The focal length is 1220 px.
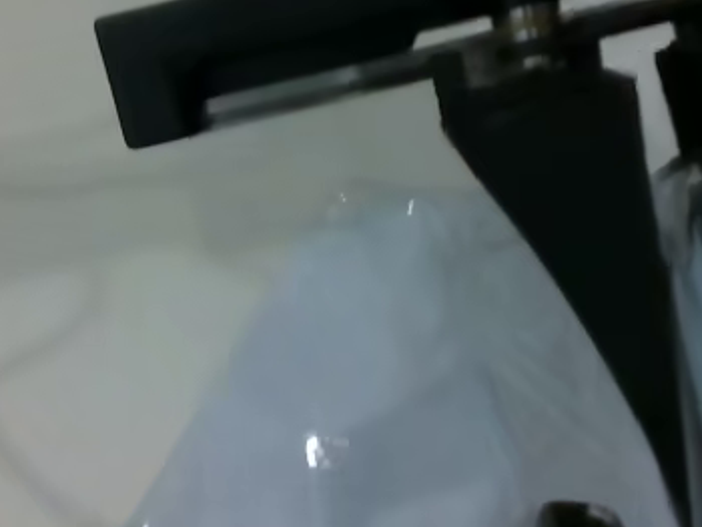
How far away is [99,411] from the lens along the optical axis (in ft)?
1.079

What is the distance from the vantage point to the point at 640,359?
164mm

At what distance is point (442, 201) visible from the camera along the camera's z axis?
35.3 cm

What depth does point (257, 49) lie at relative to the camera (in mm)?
162

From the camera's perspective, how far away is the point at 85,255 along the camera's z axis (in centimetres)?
36.2

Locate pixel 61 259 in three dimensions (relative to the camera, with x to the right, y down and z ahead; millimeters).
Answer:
(-86, -1, 362)

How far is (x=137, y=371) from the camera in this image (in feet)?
1.099

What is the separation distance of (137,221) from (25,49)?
0.304 feet

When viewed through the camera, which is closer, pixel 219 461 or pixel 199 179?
pixel 219 461

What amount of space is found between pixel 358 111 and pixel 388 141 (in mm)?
17

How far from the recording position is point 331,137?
37.4cm

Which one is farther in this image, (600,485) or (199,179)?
(199,179)

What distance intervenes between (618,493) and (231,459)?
0.319ft

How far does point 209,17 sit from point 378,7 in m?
0.022

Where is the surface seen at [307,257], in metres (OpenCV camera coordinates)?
(-0.012, -0.002, 0.348)

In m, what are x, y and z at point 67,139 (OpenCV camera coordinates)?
(-0.091, -0.040, 0.391)

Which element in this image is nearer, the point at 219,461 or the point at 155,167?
the point at 219,461

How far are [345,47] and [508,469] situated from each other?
0.542 ft

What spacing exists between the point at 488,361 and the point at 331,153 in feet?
0.289

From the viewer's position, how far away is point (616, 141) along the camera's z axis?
0.158m

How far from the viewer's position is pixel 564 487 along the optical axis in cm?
29.7
